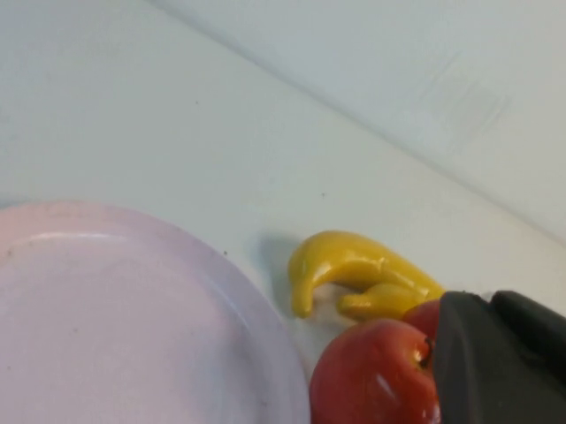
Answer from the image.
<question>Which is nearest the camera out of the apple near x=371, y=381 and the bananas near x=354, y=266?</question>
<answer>the apple</answer>
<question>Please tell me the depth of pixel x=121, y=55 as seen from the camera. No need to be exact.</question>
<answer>50 cm</answer>
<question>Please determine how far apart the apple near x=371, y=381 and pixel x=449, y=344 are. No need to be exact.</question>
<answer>16 cm</answer>
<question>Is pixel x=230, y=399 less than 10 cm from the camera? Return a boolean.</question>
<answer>false</answer>
